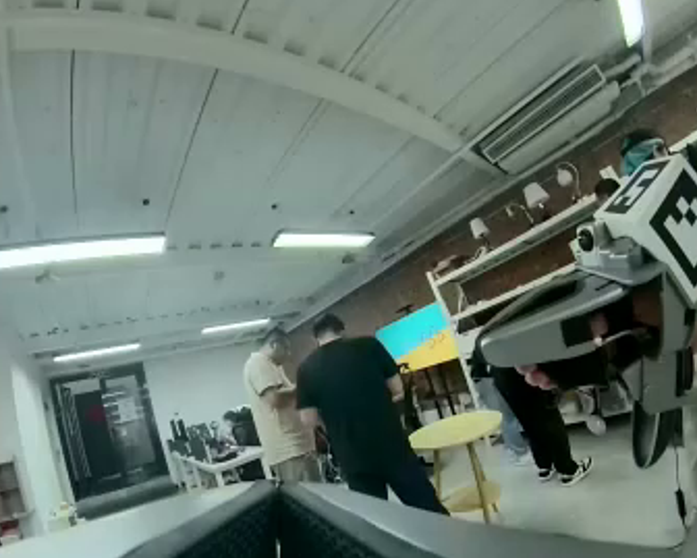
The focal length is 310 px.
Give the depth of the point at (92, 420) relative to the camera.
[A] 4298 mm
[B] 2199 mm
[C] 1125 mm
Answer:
[A]
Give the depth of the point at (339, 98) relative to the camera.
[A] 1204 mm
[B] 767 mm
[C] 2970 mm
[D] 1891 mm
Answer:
[D]
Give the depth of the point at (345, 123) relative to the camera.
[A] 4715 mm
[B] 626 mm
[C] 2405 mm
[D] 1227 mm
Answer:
[C]
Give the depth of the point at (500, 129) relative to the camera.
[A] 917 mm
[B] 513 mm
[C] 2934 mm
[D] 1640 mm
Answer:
[C]
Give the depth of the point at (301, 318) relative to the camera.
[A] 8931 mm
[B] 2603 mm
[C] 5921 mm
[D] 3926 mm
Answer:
[C]
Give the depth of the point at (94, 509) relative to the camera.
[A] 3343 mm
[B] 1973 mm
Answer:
[A]
